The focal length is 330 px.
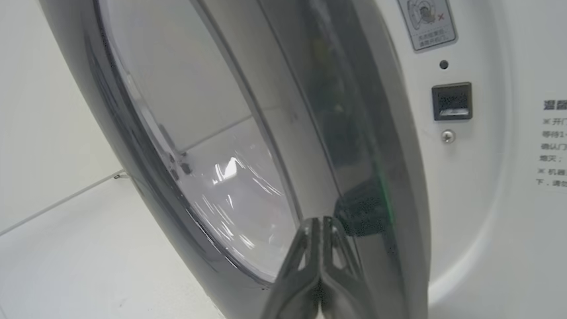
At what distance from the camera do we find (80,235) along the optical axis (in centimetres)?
155.7

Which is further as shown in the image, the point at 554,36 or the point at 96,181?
the point at 96,181

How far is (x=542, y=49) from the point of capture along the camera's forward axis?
0.419ft

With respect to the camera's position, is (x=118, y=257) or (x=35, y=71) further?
(x=35, y=71)

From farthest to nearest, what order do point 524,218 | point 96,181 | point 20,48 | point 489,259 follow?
1. point 96,181
2. point 20,48
3. point 489,259
4. point 524,218

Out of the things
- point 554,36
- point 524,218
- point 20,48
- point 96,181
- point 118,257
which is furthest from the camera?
point 96,181

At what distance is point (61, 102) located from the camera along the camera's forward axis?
1.905m

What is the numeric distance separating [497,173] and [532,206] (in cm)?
2.5

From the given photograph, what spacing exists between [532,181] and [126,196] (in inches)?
78.25

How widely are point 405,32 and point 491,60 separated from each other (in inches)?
2.00

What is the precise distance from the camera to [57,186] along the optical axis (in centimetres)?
192.3

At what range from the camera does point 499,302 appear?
200 mm

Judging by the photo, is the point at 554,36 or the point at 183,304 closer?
the point at 554,36

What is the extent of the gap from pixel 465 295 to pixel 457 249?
0.117 ft

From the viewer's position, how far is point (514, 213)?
0.167 m

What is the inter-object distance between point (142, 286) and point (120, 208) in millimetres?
817

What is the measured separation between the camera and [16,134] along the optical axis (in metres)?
1.799

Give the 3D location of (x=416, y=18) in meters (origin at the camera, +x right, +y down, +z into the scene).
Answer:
(0.072, -0.077, 0.175)

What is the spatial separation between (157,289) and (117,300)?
13.3 centimetres

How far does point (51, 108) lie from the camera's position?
1.884 metres

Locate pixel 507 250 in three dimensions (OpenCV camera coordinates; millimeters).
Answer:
(136, 55, 179)

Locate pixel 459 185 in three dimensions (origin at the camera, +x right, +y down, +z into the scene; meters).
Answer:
(0.114, 0.017, 0.199)

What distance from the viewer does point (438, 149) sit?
0.655 ft
